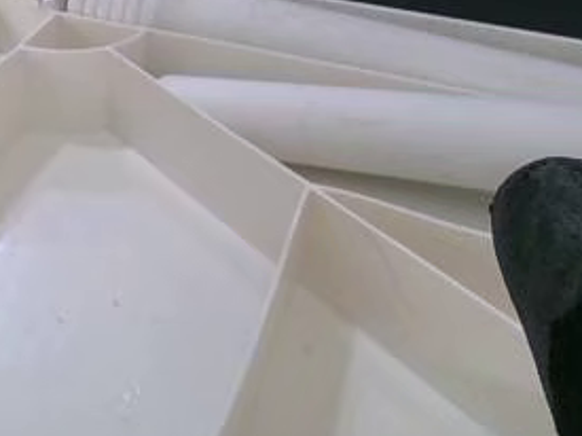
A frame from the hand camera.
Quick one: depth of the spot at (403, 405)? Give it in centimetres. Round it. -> Roughly 22 centimetres from the viewpoint.
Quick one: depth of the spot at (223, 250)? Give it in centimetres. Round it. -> Roughly 26 centimetres from the viewpoint.
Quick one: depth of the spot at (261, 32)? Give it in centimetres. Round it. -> Roughly 30 centimetres from the viewpoint.
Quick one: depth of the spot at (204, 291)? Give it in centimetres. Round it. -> Roughly 24 centimetres from the viewpoint.
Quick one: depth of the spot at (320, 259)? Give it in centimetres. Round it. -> Roughly 24 centimetres from the viewpoint.
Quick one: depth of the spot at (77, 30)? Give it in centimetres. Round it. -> Roughly 30 centimetres from the viewpoint.
